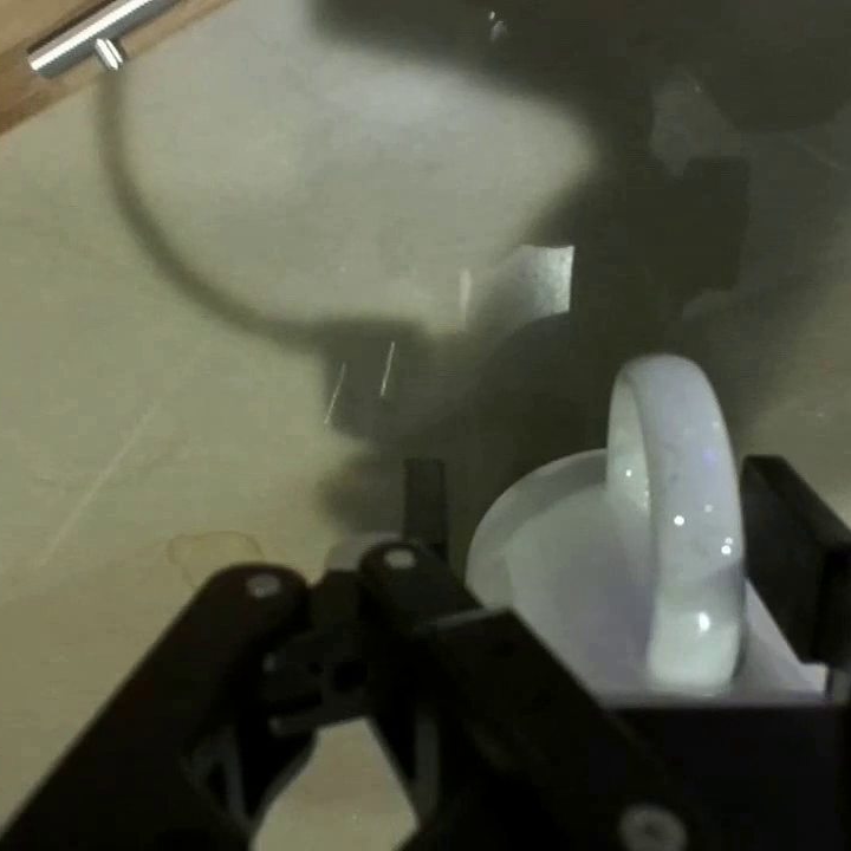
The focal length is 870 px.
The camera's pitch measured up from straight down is 28°.
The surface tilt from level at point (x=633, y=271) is 0°.
